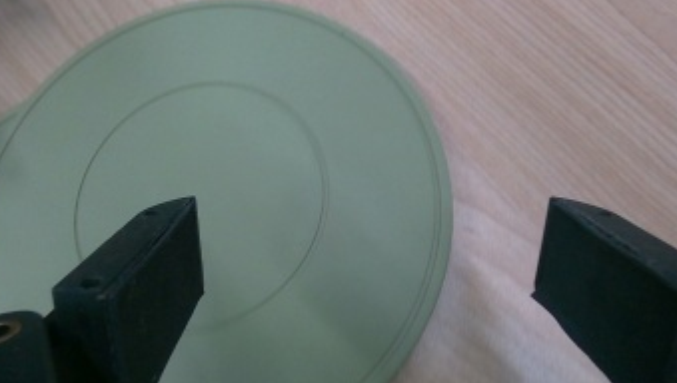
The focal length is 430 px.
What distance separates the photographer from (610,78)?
159 mm

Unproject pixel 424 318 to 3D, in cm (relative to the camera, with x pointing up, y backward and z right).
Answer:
(-3.9, -13.2, 2.6)

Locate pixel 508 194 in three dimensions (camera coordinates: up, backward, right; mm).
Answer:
(-1, -148, 58)

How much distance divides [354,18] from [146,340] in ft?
0.485

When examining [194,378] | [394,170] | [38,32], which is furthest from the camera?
[38,32]

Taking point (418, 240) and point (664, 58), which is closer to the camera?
point (418, 240)

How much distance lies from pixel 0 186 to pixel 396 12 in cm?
16.1

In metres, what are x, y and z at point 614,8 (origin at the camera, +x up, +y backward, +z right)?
(0.071, -0.169, 0.107)

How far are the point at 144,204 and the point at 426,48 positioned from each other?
0.389 ft

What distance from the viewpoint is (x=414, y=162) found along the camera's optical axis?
0.482 ft

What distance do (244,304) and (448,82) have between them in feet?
0.354

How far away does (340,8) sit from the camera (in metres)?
0.178

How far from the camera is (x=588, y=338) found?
8.1cm

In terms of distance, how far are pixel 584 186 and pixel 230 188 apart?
4.69 inches

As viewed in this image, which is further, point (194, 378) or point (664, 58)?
point (664, 58)

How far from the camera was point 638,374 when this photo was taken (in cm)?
7.0

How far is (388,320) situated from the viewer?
0.432 ft

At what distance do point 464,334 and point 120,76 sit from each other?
152 mm

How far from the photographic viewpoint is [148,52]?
164 mm

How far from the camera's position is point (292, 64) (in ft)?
0.525

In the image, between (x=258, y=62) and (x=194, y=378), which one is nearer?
(x=194, y=378)

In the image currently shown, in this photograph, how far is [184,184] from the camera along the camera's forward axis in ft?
0.477

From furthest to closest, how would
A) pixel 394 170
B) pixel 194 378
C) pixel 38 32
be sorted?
1. pixel 38 32
2. pixel 394 170
3. pixel 194 378
